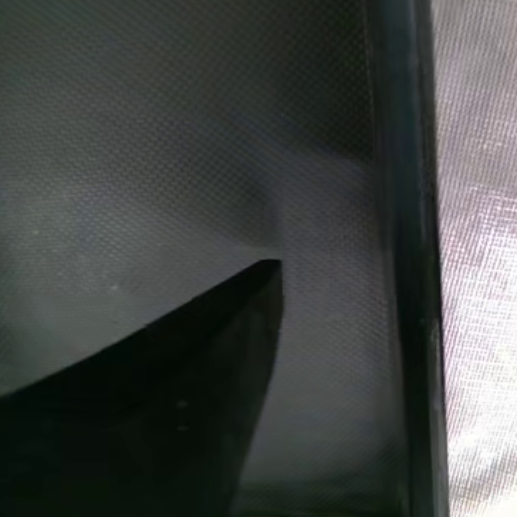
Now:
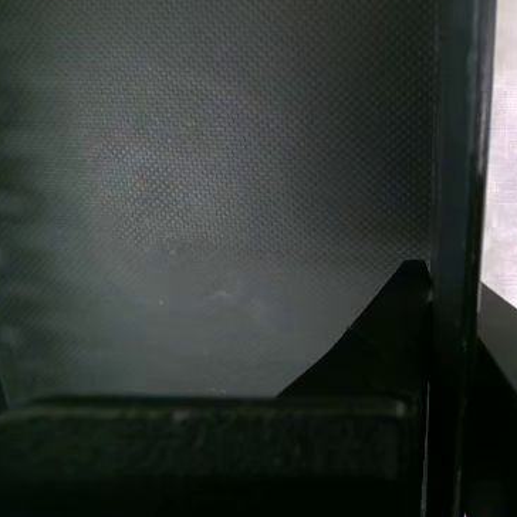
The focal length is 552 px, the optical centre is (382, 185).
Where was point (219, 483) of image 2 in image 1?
on the gripper
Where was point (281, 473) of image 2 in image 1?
on the gripper
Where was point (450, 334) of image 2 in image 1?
on the gripper
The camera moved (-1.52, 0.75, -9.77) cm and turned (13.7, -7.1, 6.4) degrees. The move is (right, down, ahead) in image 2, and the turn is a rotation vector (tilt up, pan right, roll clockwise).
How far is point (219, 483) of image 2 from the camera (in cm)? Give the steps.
Same point in image 1: it moves with the camera, so can't triangulate
Depth by eye: about 3.6 cm
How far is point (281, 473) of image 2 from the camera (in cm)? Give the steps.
Same point in image 1: it moves with the camera, so can't triangulate
Depth by eye: about 3.5 cm
